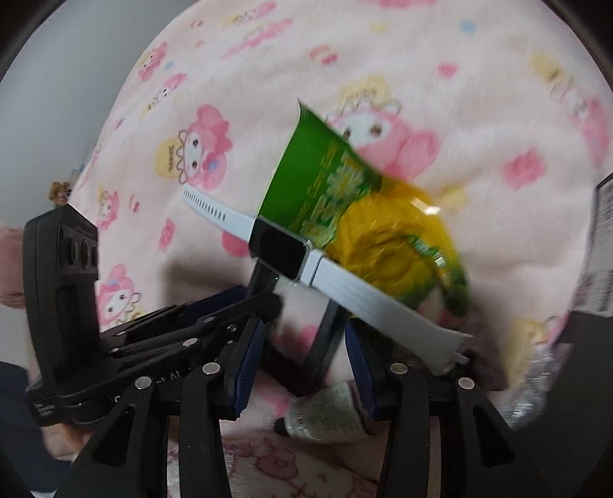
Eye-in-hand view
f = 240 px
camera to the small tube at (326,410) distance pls 11.3 cm.
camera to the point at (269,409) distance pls 13.2 cm.
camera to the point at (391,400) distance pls 6.5 cm.
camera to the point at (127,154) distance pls 22.5 cm.
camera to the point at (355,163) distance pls 12.2 cm.
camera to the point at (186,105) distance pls 18.0 cm.
